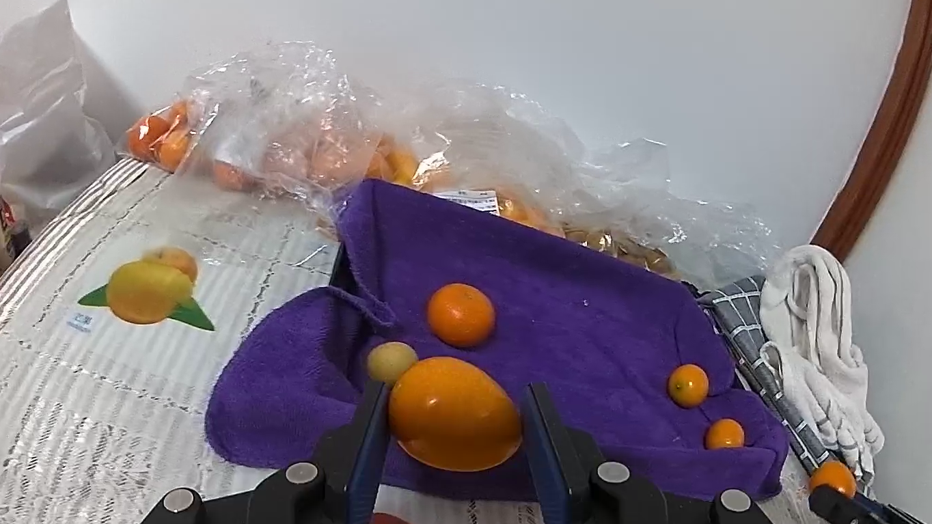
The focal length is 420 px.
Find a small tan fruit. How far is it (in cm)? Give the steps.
Position in the image: (393, 361)
Endpoints: (371, 378), (406, 344)
Size in pixels = √((406 − 371)² + (378 − 344)²) = 49 px
Actual size ≈ 2.4 cm
Distance = focal length × actual size / size in pixels = 420 × 2.4 / 49 = 20.6 cm
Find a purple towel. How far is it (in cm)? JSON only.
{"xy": [566, 332], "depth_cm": 30.6}
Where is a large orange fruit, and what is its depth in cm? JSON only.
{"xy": [454, 414], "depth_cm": 10.6}
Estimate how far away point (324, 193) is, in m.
0.288
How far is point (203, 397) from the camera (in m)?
0.167
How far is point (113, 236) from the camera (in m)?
0.209
